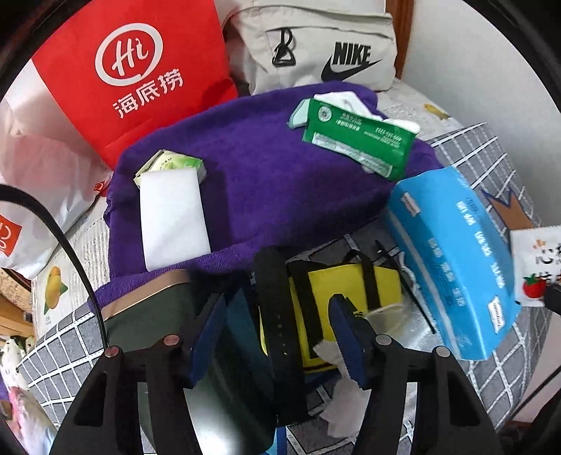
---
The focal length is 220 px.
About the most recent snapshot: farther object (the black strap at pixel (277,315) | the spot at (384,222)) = The spot at (384,222)
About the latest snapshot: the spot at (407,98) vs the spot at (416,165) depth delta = 4.6 inches
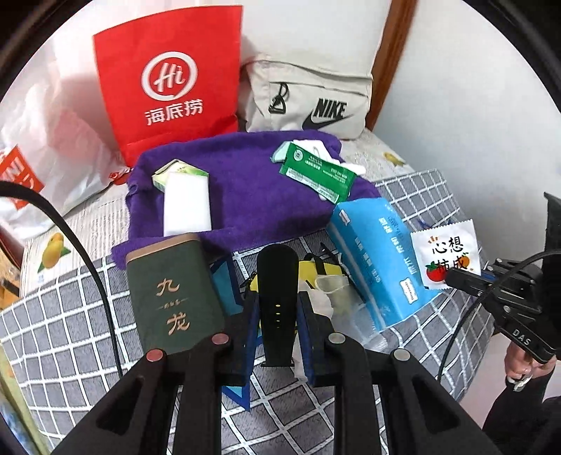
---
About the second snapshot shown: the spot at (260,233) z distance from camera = 9.6 inches
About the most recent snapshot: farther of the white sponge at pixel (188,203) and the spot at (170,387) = The white sponge at pixel (188,203)
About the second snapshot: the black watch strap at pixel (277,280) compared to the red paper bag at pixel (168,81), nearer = The black watch strap
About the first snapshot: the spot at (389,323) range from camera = 5.0 inches
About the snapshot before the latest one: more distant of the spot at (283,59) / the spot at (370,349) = The spot at (283,59)
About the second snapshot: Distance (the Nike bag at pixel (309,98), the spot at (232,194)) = 9.8 inches
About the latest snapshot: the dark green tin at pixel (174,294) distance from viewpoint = 6.2 inches
